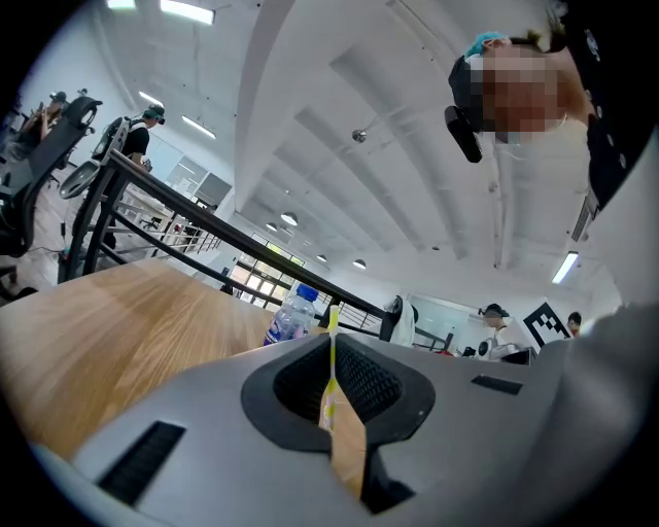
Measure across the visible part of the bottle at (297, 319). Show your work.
Physical span ≈ 6.3 cm
Edges: (277, 311), (310, 325)
Span in the image = √((310 - 277)² + (325 - 311)²) = 36 px
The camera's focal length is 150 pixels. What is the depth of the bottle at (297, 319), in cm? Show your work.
Depth = focal length × physical span / span in the image = 150 × 6.3 / 36 = 26.2 cm
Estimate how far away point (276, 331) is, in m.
0.24
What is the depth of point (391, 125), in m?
2.02
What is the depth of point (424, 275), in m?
5.24
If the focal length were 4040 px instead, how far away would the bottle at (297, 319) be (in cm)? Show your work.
Depth = focal length × physical span / span in the image = 4040 × 6.3 / 36 = 707.0 cm
